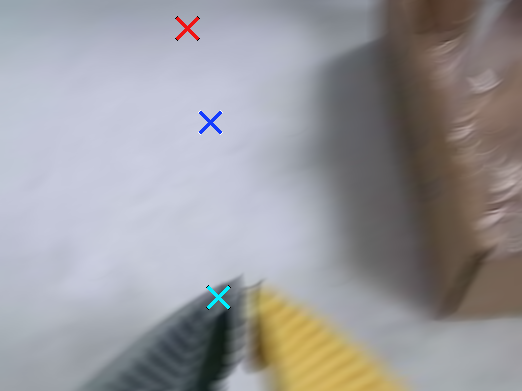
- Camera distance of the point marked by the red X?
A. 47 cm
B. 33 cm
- B. 33 cm
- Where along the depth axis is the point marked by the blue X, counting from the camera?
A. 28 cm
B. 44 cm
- A. 28 cm
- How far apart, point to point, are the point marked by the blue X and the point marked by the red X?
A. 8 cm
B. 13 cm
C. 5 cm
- A. 8 cm
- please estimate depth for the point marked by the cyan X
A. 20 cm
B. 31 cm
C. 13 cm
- C. 13 cm
